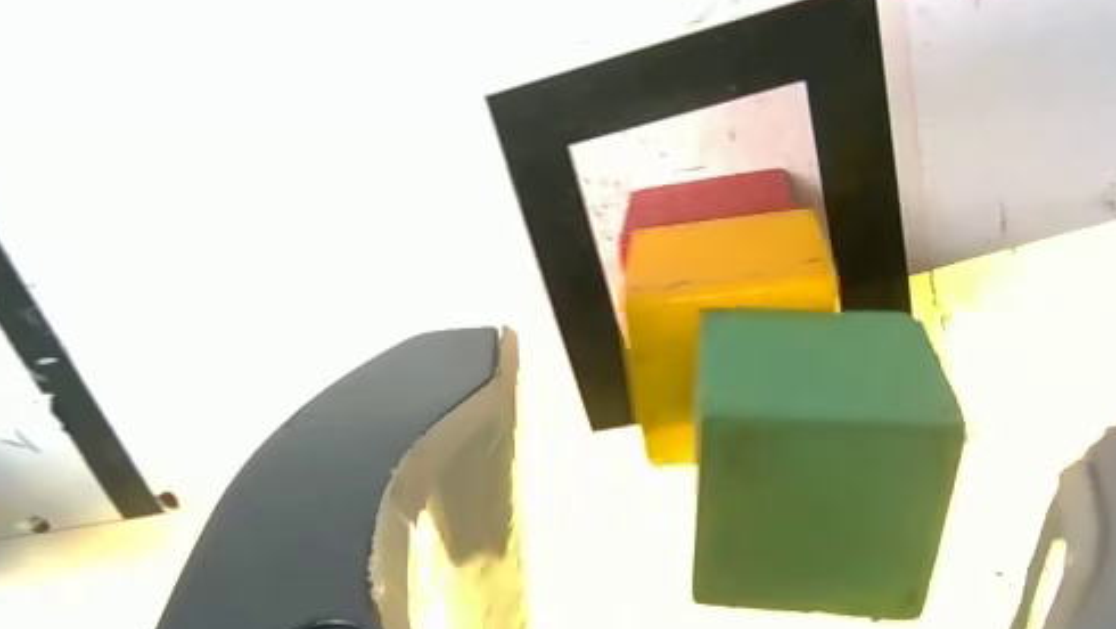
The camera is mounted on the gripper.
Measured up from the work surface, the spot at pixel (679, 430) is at 79 mm.
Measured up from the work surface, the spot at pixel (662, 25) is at 0 mm.
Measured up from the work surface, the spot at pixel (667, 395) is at 79 mm.
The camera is 241 mm above the work surface.
